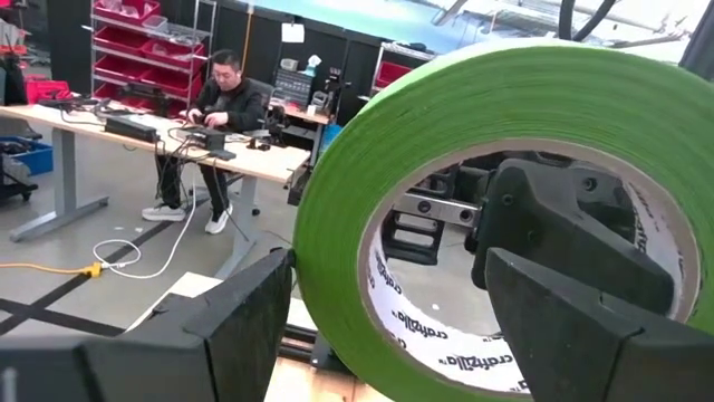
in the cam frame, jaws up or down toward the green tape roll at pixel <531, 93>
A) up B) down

A) up

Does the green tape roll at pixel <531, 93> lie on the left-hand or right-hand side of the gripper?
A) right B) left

A) right

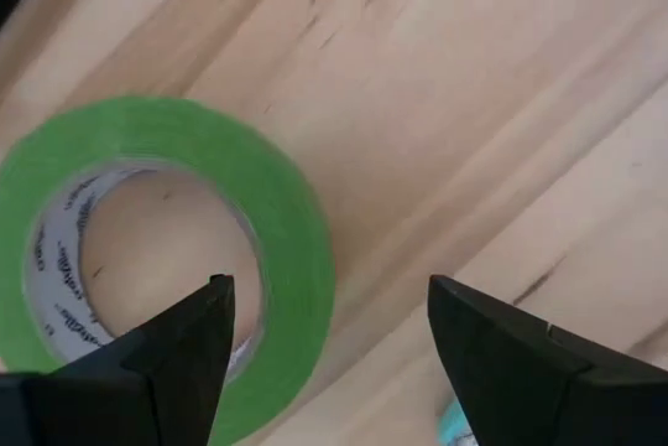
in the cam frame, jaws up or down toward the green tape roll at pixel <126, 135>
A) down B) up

B) up

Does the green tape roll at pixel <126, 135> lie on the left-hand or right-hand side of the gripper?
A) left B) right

A) left

